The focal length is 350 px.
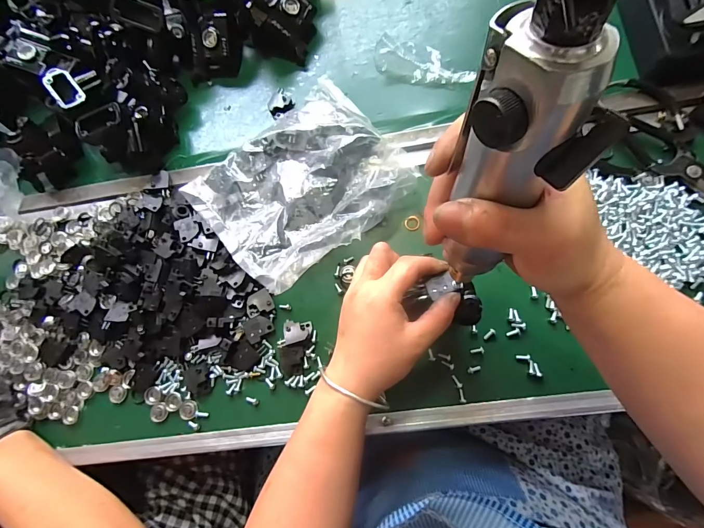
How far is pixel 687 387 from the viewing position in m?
0.183

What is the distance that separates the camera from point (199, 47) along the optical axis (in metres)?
0.421

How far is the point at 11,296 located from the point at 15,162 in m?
0.153

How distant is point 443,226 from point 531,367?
0.787 feet

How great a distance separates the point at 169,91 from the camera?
0.415 m

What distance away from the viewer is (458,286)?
285 mm

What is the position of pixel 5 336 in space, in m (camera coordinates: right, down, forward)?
(-0.374, 0.078, 0.383)

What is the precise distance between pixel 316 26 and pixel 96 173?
327 millimetres

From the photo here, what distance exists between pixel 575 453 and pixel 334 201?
0.364m

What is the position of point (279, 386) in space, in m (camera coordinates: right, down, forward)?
(-0.072, 0.123, 0.355)

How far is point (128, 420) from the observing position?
364mm

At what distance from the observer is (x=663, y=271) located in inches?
13.13

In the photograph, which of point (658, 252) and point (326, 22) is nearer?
point (658, 252)

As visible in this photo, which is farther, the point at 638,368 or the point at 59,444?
the point at 59,444

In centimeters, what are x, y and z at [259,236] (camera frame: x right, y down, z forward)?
(-8.8, -2.6, 33.9)

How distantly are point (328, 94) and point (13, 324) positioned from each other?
0.426 meters

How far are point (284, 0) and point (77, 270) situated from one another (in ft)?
1.243

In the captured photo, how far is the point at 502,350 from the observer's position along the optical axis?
0.337 metres

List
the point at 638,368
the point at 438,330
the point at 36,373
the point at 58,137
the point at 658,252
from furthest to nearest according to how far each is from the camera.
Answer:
the point at 58,137, the point at 36,373, the point at 658,252, the point at 438,330, the point at 638,368

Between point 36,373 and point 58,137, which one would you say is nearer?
point 36,373

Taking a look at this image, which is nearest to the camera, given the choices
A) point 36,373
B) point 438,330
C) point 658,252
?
point 438,330

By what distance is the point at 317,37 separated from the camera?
43.7cm

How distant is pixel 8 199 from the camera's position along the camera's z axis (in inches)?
14.87
